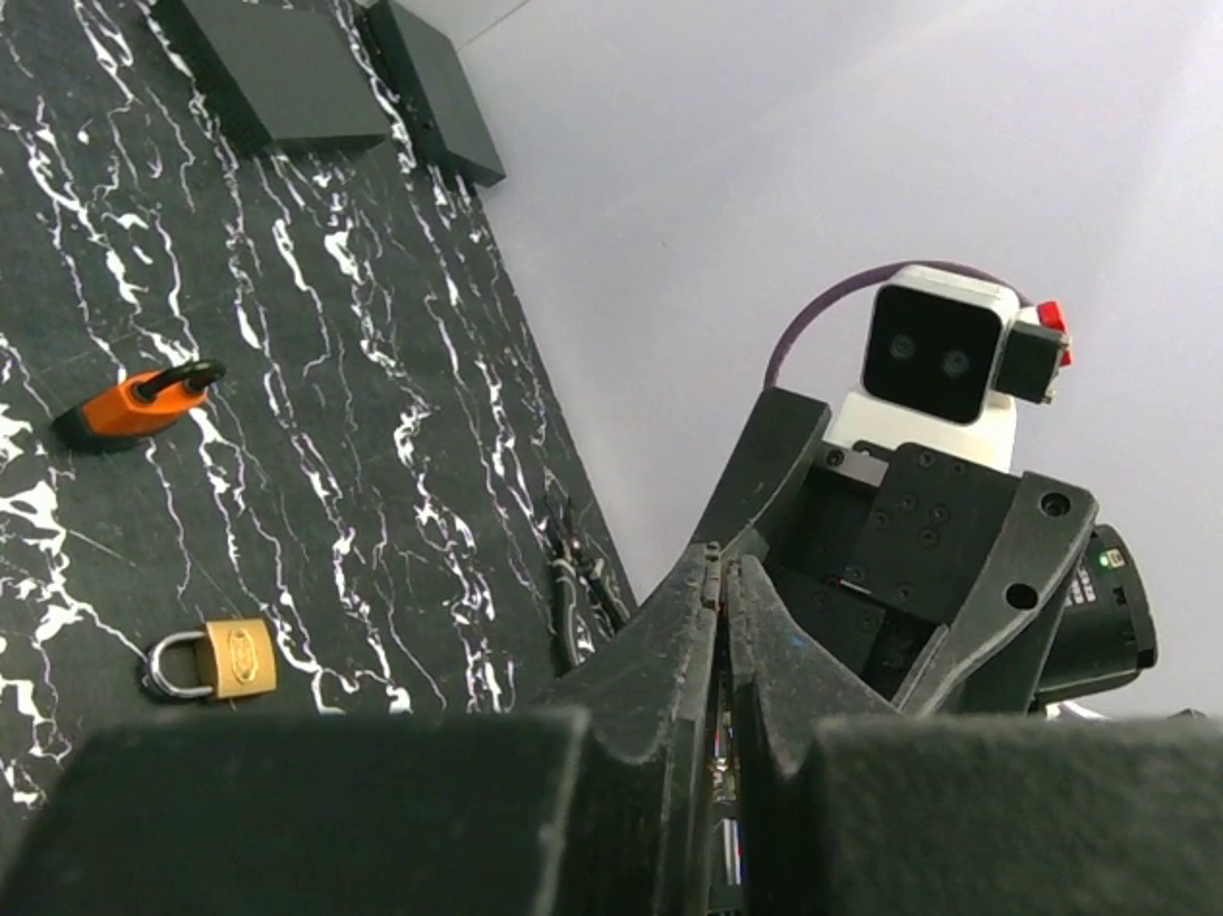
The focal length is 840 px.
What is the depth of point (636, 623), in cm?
10.7
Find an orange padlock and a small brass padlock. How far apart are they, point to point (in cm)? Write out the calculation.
Orange padlock: pixel (103, 426), depth ≈ 36.6 cm
Small brass padlock: pixel (234, 638), depth ≈ 39.4 cm
Difference across the image ≈ 10.8 cm
Depth difference = 39.4 - 36.6 = 2.8 cm
Total distance = sqrt(difference across the image^2 + depth difference^2) = sqrt(10.8^2 + 2.8^2) = 11.2 cm
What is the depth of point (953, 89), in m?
0.726
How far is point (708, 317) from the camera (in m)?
0.807
